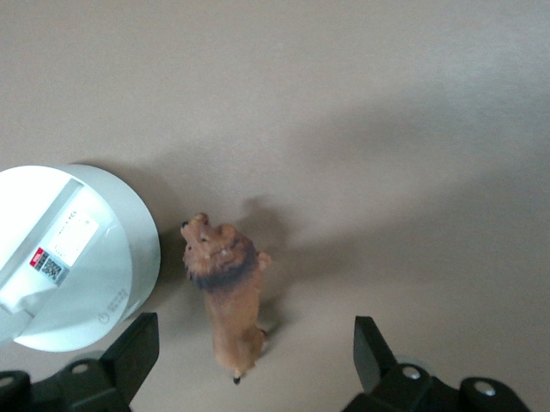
Input: How far does the smaller white round disc at x=76, y=257 lie from the point of view of this shot?
[A] 43 cm
[B] 89 cm
[C] 21 cm
Output: C
Input: What's the distance from my viewpoint to the tiny reddish-brown lion statue at x=225, y=291?
[A] 16 cm
[B] 2 cm
[C] 4 cm
[D] 8 cm
Output: A
Input: Compare the depth of pixel x=458, y=162 and pixel x=129, y=375. Which is farther?
[A] pixel x=129, y=375
[B] pixel x=458, y=162
Output: B
Input: What's the range from the camera to pixel x=72, y=281?
[A] 21 cm
[B] 43 cm
Output: A
